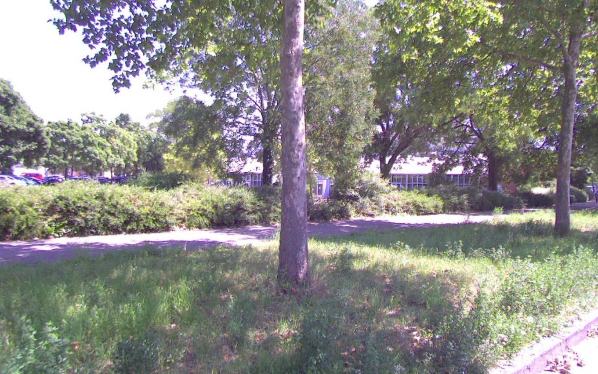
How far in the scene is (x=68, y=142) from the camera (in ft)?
186

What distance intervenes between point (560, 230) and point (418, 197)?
31.1 ft

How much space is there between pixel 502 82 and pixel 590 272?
11871 millimetres

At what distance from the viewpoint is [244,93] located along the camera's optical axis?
9234 millimetres

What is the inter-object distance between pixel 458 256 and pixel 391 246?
176 cm

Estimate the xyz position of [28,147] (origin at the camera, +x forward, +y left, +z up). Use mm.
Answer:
(35812, 23148, 3281)

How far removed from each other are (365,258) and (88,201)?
703 cm

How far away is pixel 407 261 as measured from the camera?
25.8ft

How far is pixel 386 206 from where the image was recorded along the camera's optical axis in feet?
71.2

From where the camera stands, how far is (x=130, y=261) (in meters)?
6.92

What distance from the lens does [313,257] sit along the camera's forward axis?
799cm

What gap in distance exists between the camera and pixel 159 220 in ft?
39.6

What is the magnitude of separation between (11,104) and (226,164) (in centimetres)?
2671

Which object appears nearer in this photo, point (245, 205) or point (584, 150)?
point (245, 205)

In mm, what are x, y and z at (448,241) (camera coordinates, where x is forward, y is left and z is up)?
(10791, -3573, -1261)

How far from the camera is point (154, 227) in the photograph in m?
12.0

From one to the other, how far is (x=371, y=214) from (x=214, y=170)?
899 centimetres

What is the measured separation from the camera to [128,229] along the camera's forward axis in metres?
11.6

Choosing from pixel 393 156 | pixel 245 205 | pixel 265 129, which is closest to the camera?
pixel 245 205

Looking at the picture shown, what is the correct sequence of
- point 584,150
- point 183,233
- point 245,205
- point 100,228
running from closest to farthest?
point 100,228
point 183,233
point 245,205
point 584,150

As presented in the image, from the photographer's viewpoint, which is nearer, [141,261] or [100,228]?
[141,261]

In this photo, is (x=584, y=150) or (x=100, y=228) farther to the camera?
(x=584, y=150)

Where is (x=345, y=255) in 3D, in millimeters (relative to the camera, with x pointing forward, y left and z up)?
(7182, -753, -1080)
